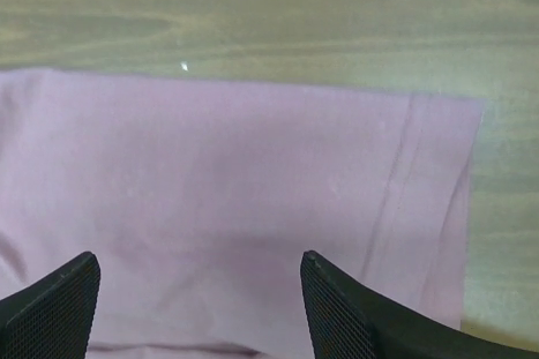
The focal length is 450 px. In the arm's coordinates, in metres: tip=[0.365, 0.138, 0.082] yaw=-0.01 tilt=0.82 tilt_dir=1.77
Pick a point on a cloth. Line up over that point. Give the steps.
Cloth: pixel (212, 188)
Spot straight below the gripper: (233, 233)
Error right in the image ≈ -0.010 m
Error up in the image ≈ 0.022 m
Image right, in the arm's axes = (cos(yaw), sin(yaw)) = (cos(-0.01), sin(-0.01)) = (1.000, -0.010)
Image up, in the arm's axes = (-sin(yaw), cos(yaw)) = (0.010, 1.000)
Move = error right × image right + error up × image up = -0.010 × (1.000, -0.010) + 0.022 × (0.010, 1.000) = (-0.010, 0.022) m
New position = tip + move = (0.365, 0.138) + (-0.010, 0.022) = (0.355, 0.160) m
Distance to move = √((-0.010)² + 0.022²) = 0.024 m
Already lined up (within 0.02 m)? 0.024 ≥ 0.02, so no
